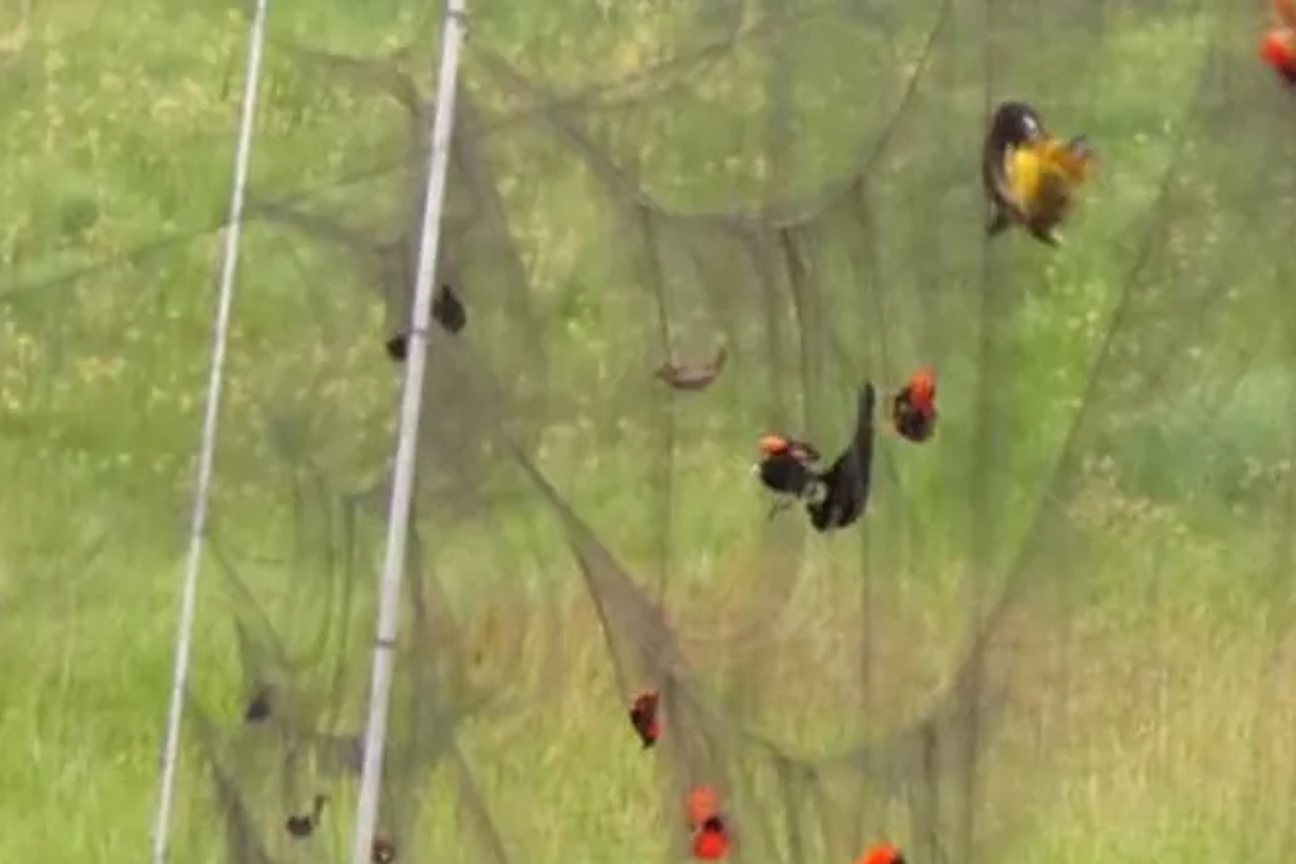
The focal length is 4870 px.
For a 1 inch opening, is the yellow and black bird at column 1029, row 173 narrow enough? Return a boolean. false
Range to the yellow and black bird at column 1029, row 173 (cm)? ~390.7 centimetres
